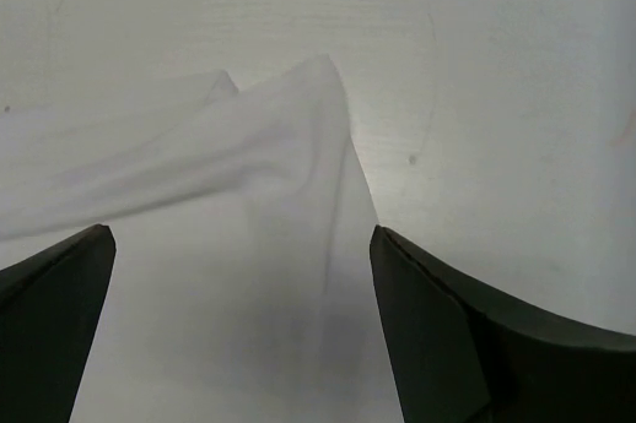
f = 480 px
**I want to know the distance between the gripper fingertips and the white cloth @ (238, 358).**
Around 16.8 centimeters, I'd say.

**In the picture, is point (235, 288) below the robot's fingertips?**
Yes.

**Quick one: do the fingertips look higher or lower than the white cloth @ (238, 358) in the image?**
In the image, the fingertips appear higher than the white cloth @ (238, 358).

